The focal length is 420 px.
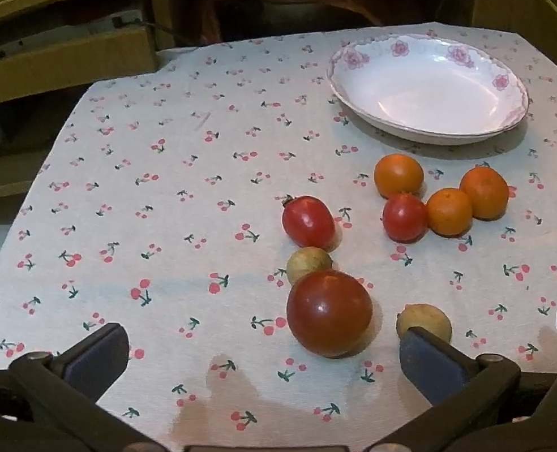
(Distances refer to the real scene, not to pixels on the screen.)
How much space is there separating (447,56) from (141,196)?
0.327 meters

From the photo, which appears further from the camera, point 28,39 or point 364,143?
point 28,39

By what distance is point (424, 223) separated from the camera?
25.3cm

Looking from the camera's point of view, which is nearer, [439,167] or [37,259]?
[37,259]

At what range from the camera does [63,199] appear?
30.5 cm

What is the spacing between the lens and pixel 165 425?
0.185 metres

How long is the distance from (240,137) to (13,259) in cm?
20.6

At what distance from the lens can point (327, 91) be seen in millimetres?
388

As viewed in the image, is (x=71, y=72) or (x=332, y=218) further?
(x=71, y=72)

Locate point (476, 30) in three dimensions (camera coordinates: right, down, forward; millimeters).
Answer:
(267, -261, 475)

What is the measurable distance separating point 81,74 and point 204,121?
0.210 meters

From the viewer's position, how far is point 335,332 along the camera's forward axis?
0.619ft

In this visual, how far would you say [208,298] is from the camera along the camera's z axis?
0.239m

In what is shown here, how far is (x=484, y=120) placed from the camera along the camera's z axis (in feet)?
1.089

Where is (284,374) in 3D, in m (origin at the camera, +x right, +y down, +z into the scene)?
(0.003, 0.075, 0.204)

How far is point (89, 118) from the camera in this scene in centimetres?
38.7

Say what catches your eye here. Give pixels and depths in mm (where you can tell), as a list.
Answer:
- large dark-red tomato [328, 311]: 189 mm
- empty floral plate [511, 95]: 325 mm
- small tan fruit [308, 265]
- smaller red tomato [308, 222]: 247 mm
- cherry-print cloth [161, 234]: 276 mm

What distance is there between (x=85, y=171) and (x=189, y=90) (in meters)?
0.142
